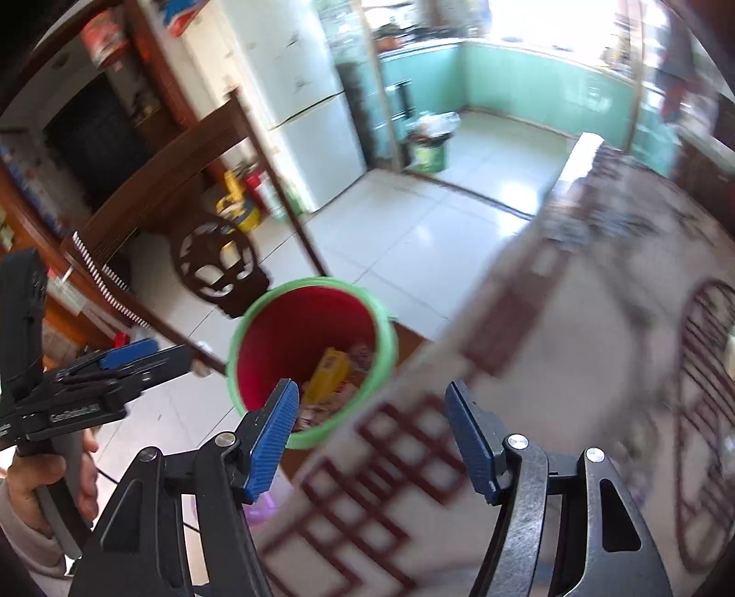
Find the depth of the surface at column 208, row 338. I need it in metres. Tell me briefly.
Depth: 1.34 metres.
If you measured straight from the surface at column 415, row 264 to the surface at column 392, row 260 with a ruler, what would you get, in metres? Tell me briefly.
Roughly 0.11 metres in a straight line.
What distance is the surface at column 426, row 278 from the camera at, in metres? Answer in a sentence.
It's roughly 1.21 metres from the lens.
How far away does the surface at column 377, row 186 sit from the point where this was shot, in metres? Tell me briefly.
Depth: 1.66 metres.
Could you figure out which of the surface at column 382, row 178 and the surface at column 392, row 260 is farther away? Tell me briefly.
Probably the surface at column 382, row 178.
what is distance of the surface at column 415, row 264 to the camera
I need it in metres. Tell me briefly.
Close to 1.27 metres.
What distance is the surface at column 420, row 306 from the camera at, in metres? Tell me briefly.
1.15 metres or so.
